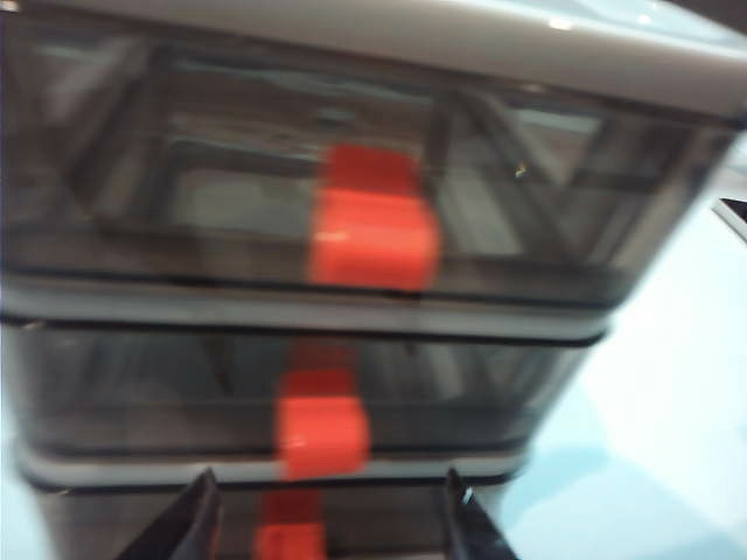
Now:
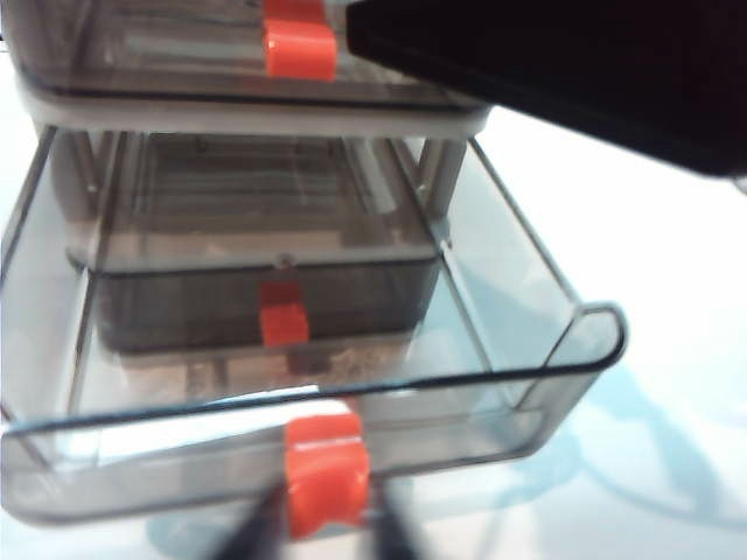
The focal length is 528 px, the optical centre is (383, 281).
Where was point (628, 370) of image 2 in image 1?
out of view
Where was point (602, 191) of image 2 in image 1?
[679, 329]
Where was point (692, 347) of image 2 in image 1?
out of view
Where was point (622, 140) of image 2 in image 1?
moved
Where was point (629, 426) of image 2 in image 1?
out of view
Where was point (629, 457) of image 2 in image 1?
out of view
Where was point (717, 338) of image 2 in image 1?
out of view
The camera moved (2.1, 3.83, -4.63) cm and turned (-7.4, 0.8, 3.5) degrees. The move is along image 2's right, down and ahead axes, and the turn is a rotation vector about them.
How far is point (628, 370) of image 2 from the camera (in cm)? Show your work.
Same point in image 1: out of view, so can't triangulate
Depth by eye ≈ 24.4 cm
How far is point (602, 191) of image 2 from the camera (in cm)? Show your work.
Same point in image 1: (679, 329)
Lens distortion: small
Corrected for the turn = (679, 329) rotated by (7.4, -0.8, -3.5) degrees = (669, 243)
Disparity in x = 669 − 602 = 67 px
Pixels from centre = 669 − 383 = 286 px
Depth = (focal length × move right − pixels from centre × move ahead) ÷ disparity = (528 × 2.1 − 286 × (-4.63)) ÷ 67 = (1108.8 − (-1324.18)) ÷ 67 = 2432.98 ÷ 67 = 36.3 cm
